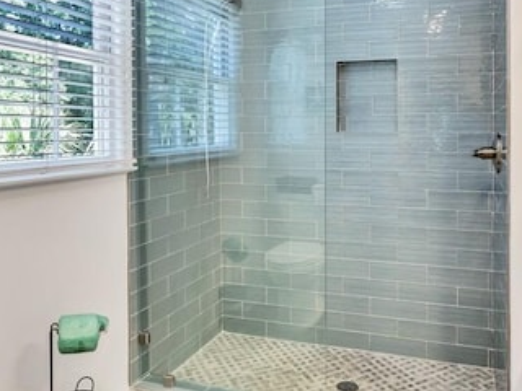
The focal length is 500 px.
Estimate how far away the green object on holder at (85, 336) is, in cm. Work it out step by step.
Edges: (56, 324), (108, 324)
Actual size ≈ 17.9 cm
Size in pixels = 108 - 56 = 52 px
Depth = focal length × actual size / size in pixels = 500 × 17.9 / 52 = 172.1 cm
